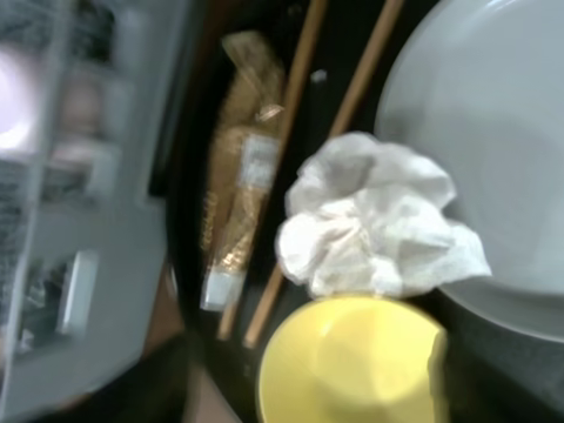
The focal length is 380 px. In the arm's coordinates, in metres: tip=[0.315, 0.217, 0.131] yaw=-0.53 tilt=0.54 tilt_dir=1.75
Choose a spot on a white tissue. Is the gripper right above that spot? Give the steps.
White tissue: pixel (369, 240)
Where the gripper would land: (382, 280)
Gap right in the picture ≈ -0.006 m
Gap up in the picture ≈ 0.018 m
Picture right, in the arm's axes = (cos(yaw), sin(yaw)) = (cos(-0.53), sin(-0.53)) = (0.863, -0.506)
Picture up, in the arm's axes = (-sin(yaw), cos(yaw)) = (0.506, 0.863)
Move = gap right × picture right + gap up × picture up = -0.006 × (0.863, -0.506) + 0.018 × (0.506, 0.863) = (0.004, 0.019) m
Target = tip + move = (0.315, 0.217) + (0.004, 0.019) = (0.319, 0.236) m
Length of the move = √(0.004² + 0.019²) = 0.019 m
Lined up (within 0.02 m)? 0.019 < 0.02, so yes
